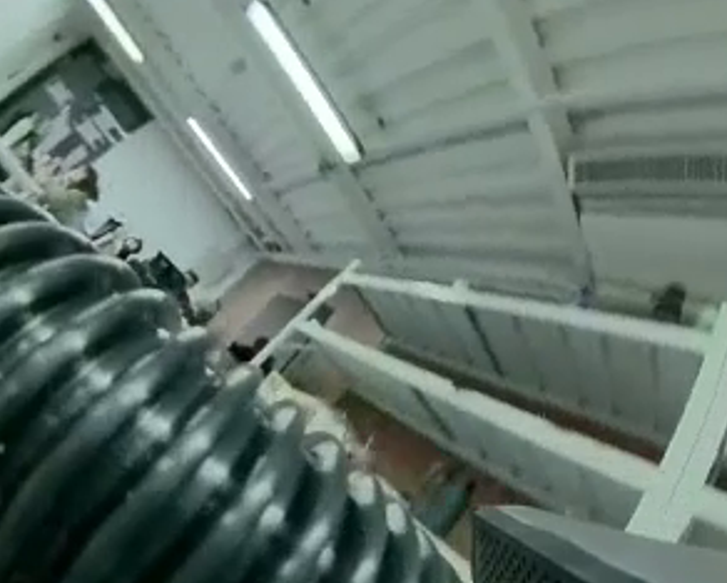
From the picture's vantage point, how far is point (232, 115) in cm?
431.8

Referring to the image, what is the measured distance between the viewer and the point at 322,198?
14.016ft

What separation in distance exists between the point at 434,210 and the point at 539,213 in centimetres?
95.7

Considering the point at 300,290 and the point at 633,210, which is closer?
the point at 633,210

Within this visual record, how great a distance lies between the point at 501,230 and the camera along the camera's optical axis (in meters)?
2.626

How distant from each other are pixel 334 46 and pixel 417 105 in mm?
765

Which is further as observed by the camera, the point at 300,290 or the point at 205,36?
the point at 300,290

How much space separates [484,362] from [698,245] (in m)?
1.153

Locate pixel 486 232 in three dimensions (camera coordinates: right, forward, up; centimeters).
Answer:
(92.5, 276.7, 44.8)

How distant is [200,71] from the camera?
4.023 meters

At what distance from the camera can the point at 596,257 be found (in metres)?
1.803

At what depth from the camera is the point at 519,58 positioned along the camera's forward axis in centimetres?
150.8

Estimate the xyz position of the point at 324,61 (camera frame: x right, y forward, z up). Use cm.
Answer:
(-28.1, 264.8, 175.6)

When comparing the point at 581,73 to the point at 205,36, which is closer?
the point at 581,73

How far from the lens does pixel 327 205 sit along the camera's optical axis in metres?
4.322

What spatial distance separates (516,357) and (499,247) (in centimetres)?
131.1

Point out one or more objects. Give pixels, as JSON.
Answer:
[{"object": "hose", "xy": [48, 394]}]

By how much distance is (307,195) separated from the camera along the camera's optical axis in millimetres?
4501
